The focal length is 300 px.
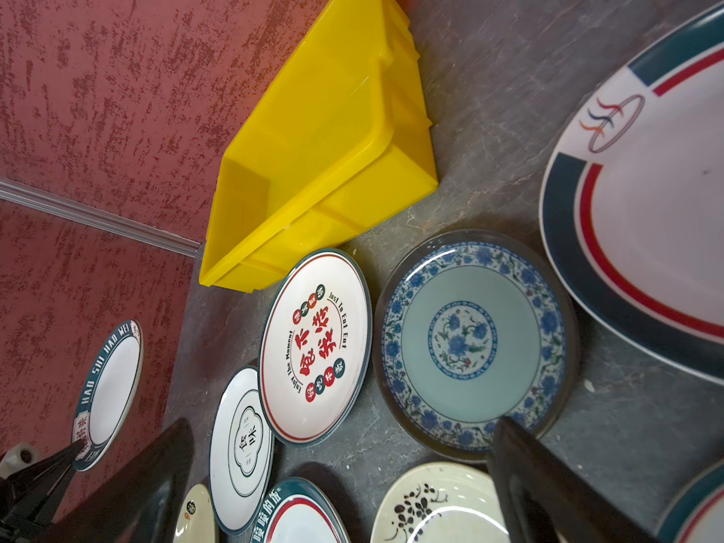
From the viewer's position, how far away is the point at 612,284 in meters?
0.178

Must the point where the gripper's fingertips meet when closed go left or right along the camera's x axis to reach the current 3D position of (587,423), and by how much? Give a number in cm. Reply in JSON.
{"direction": "right", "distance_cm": 13.1}

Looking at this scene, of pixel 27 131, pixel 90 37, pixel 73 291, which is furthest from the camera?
pixel 73 291

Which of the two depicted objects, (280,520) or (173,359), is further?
(173,359)

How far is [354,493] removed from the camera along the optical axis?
27.2cm

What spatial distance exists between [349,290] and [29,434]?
76.0 cm

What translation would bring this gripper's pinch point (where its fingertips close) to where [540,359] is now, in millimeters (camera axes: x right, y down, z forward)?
(117, 2, 102)

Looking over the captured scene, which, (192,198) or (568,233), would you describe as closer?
(568,233)

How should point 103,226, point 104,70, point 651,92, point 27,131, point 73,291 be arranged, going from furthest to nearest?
point 103,226
point 73,291
point 27,131
point 104,70
point 651,92

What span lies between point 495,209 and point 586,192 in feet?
0.193

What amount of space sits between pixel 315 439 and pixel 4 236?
863mm

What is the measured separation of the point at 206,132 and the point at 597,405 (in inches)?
26.27

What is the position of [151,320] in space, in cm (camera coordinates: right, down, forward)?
(-57.6, 12.4, 78.7)

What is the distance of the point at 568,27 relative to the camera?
0.799 feet

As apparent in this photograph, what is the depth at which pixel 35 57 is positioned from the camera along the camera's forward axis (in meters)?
0.418

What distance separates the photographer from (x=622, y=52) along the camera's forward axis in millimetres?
215

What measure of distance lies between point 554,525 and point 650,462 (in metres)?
0.133

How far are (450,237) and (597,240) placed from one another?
0.298 feet

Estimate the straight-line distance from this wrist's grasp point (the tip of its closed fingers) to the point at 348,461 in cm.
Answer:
22.2

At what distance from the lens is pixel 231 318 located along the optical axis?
0.560 meters

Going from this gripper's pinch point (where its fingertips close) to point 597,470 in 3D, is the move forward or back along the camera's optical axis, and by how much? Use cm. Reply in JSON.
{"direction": "forward", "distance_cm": 7.7}

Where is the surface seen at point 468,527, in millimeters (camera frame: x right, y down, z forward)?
(65, 150, 200)

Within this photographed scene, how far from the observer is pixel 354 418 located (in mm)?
293

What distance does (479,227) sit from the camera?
0.253m

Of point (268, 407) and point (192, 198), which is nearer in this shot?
point (268, 407)

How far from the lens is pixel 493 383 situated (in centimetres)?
21.2

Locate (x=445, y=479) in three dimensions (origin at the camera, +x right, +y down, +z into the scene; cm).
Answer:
(5.4, 12.7, 20.8)
